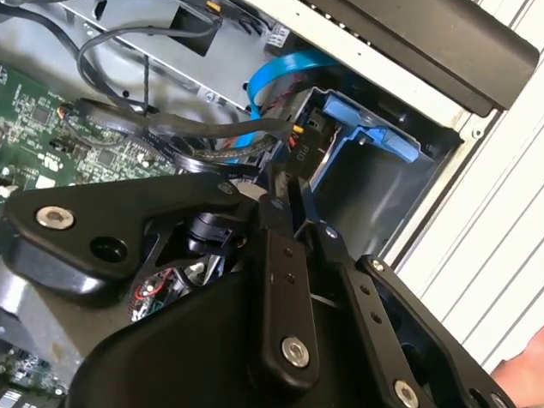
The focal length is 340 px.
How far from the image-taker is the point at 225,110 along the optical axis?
0.977 ft

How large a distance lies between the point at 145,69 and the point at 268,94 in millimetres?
142

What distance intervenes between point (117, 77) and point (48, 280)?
0.269m

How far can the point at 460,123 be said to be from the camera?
0.144m

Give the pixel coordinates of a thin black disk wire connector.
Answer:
(295,153)

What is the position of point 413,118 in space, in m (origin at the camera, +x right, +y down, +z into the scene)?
(0.064, -0.039, 0.154)

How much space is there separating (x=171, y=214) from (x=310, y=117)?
0.288ft

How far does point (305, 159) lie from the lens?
162 mm

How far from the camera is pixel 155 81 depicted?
287 mm

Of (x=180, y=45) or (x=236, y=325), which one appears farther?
(x=180, y=45)

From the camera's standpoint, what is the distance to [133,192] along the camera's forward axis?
3.54 inches

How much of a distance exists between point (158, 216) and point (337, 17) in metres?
0.102

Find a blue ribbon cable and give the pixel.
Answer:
(281,69)

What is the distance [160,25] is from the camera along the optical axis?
19.3 cm

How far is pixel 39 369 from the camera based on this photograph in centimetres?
33.5

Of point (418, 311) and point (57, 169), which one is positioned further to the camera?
point (57, 169)

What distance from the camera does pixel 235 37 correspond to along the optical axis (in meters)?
0.195

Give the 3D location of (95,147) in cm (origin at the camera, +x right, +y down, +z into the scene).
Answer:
(-15.0, -4.8, 28.7)

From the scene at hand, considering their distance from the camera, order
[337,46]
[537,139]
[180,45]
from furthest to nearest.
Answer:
[537,139] > [180,45] > [337,46]
